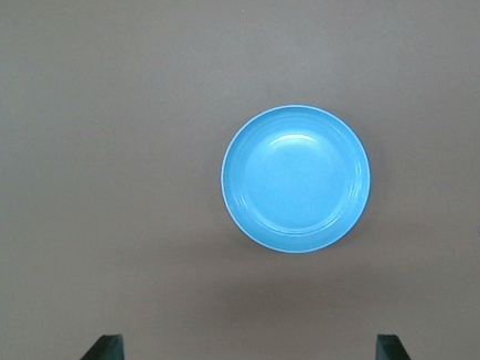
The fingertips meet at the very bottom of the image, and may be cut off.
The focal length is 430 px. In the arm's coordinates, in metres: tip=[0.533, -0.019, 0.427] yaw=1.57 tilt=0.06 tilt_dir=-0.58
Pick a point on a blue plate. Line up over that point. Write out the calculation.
Blue plate: pixel (296, 179)
Spot straight below the gripper: (281, 184)
Offset right in the picture ≈ 0.019 m
Offset up in the picture ≈ 0.006 m
Picture right, in the arm's axes = (cos(yaw), sin(yaw)) = (cos(1.57), sin(1.57)) = (0.001, 1.000)
Picture up, in the arm's axes = (-sin(yaw), cos(yaw)) = (-1.000, 0.001)
Move = offset right · picture right + offset up · picture up = 0.019 · (0.001, 1.000) + 0.006 · (-1.000, 0.001) = (-0.006, 0.019) m
Target = tip + move = (0.533, -0.019) + (-0.006, 0.019) = (0.527, 0.000) m
Distance to move = √((-0.006)² + 0.019²) = 0.01992 m
Lined up already (within 0.02 m)? 0.01992 < 0.02, so yes
